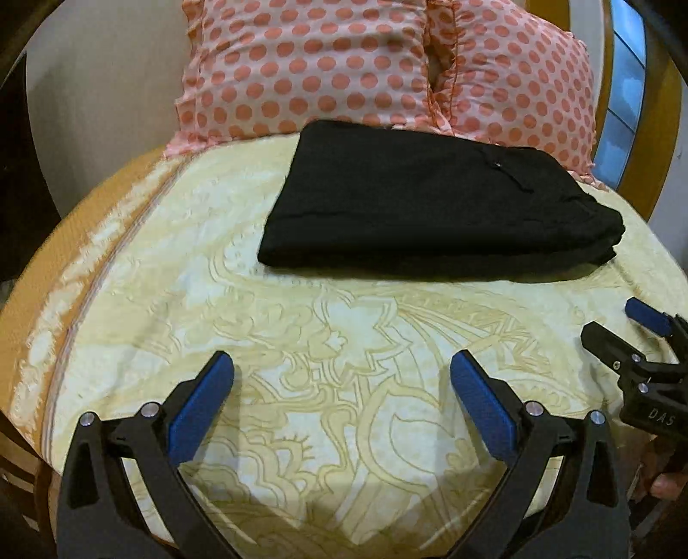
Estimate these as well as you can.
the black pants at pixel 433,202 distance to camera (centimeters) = 18.2
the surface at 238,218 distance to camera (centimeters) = 19.7
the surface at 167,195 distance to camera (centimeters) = 24.4
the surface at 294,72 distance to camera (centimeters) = 30.2
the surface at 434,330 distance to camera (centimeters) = 13.0
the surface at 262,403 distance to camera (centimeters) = 10.3
